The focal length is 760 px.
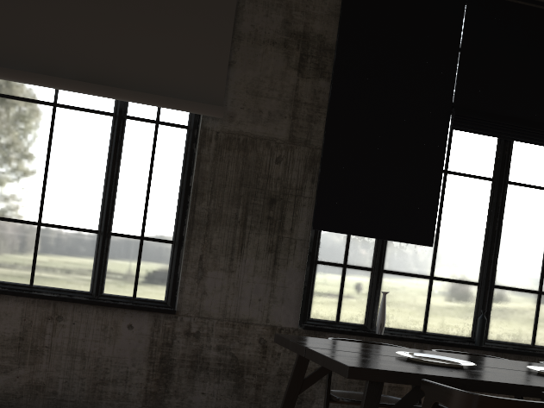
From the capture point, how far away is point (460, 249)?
7514 millimetres

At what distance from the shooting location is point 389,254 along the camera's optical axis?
7.33 metres

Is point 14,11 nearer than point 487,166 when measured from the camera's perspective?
Yes

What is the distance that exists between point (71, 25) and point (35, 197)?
1.48 meters

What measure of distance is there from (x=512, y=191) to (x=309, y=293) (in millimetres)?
2315

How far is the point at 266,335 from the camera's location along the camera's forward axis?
22.6ft

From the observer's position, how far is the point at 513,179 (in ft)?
25.2

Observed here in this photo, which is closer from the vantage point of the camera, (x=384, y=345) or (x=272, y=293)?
(x=384, y=345)

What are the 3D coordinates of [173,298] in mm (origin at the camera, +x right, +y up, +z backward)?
(-878, -839, -6763)

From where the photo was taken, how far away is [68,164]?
261 inches

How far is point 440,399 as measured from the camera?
391 cm

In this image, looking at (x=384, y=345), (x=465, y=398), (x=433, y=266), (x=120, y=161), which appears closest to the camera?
(x=465, y=398)

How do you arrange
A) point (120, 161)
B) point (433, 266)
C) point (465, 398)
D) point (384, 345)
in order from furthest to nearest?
1. point (433, 266)
2. point (120, 161)
3. point (384, 345)
4. point (465, 398)

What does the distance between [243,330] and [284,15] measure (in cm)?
287

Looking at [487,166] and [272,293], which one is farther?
[487,166]

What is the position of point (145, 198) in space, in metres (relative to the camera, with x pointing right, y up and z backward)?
(-1.13, 0.04, -6.79)

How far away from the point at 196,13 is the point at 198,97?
0.74 m

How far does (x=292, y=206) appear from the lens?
7013 mm

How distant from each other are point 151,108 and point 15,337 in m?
2.32

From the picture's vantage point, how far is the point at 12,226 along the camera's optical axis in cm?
649

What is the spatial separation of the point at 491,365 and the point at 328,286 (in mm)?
2085

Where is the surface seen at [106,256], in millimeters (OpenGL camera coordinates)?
(-1455, -461, -6663)

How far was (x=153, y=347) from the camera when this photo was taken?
6.63m
